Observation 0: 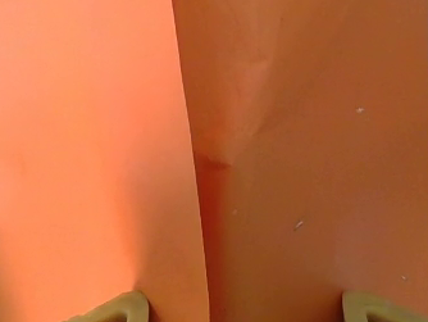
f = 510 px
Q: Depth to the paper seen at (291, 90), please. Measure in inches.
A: 3.0 inches.
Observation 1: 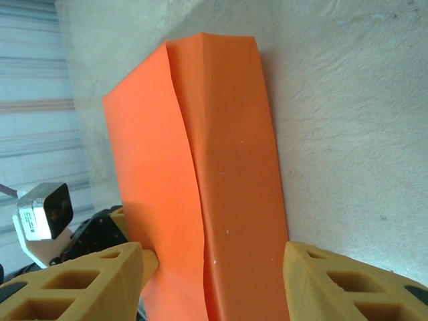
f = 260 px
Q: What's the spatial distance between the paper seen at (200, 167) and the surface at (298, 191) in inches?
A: 3.0 inches.
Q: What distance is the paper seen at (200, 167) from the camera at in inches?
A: 5.8 inches.
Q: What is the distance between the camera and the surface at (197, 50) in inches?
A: 5.5 inches.
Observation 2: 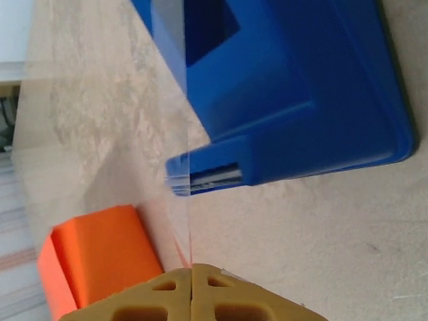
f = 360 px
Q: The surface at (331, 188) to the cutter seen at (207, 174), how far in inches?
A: 2.8 inches.
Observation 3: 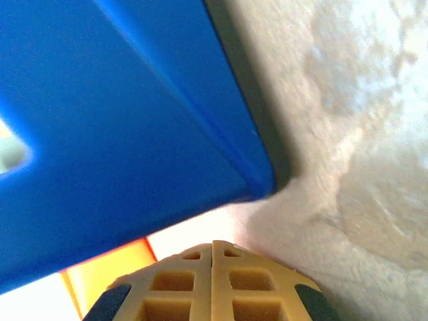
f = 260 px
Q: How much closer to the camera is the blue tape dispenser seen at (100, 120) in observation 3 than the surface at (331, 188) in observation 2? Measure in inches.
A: 4.3 inches.
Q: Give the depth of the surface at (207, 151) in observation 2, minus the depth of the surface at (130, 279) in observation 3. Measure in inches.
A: 1.3 inches.
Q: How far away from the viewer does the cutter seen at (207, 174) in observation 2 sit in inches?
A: 4.1 inches.
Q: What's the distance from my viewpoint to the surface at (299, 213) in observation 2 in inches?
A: 6.6 inches.
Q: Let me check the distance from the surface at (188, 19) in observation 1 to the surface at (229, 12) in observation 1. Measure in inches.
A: 2.3 inches.
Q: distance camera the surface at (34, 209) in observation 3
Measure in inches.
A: 1.5 inches.
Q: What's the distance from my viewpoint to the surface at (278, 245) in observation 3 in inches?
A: 2.9 inches.
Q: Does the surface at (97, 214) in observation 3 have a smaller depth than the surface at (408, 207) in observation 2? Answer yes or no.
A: Yes.
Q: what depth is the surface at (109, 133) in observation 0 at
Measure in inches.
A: 3.5 inches.
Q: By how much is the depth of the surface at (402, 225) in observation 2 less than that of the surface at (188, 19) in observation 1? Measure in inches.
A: 4.4 inches.
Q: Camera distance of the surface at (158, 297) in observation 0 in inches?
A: 3.3 inches.
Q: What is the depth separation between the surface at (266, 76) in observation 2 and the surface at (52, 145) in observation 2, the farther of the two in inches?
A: 15.9 inches.
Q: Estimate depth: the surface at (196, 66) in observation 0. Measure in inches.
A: 2.8 inches.
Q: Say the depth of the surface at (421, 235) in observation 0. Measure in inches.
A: 4.4 inches.
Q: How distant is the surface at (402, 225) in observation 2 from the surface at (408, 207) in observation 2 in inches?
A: 0.3 inches.
